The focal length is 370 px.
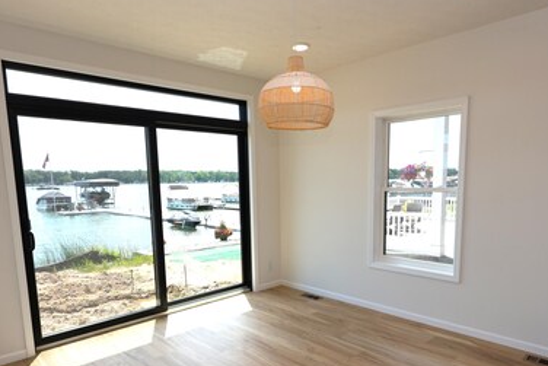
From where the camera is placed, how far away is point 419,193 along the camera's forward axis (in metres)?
3.81

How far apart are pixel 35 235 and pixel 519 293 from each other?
13.9 ft

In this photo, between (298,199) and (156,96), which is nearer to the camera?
(156,96)

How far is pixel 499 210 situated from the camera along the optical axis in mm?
3128

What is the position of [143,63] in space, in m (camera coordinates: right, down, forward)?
(-1.27, -1.14, 3.89)

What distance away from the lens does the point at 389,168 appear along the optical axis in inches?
162

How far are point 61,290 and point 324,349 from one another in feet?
8.18

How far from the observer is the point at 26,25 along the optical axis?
10.7 ft

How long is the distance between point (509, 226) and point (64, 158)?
3959 millimetres

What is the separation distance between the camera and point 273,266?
5068 mm

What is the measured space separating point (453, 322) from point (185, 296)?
9.65 feet

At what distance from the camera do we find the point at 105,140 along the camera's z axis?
3.71m

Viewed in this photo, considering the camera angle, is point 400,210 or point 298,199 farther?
point 298,199

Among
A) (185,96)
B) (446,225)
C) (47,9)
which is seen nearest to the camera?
(47,9)

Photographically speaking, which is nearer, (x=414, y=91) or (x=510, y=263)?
(x=510, y=263)

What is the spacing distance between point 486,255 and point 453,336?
0.82 meters

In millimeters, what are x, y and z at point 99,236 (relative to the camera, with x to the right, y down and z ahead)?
(-1684, 549, 3651)

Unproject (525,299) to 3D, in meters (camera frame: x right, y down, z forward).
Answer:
(2.14, 0.99, 2.94)

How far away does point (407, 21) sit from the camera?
3160mm

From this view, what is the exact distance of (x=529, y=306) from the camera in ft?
9.57

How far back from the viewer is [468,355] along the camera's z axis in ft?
9.51

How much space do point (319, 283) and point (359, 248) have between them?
2.68 ft

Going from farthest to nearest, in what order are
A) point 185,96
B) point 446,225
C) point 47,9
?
point 185,96 > point 446,225 > point 47,9
